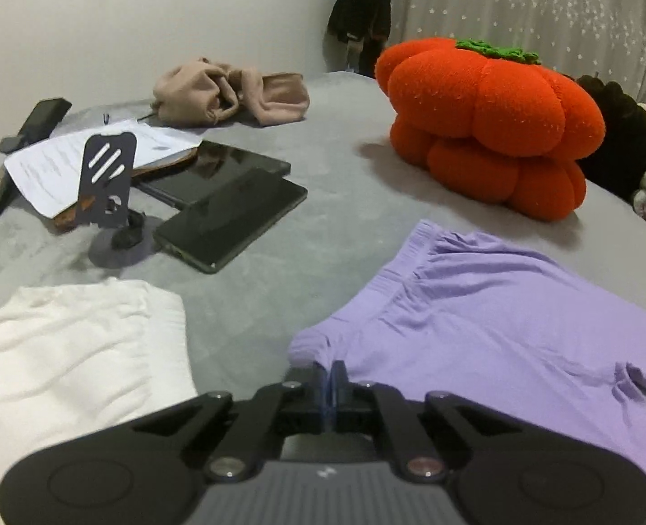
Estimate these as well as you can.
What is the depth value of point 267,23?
1.725 m from the camera.
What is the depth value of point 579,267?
0.350 m from the camera.
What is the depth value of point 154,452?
0.060 m from the camera.
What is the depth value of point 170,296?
0.215 m from the camera.
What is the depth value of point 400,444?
0.065 m from the camera.
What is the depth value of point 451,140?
0.444 m from the camera.
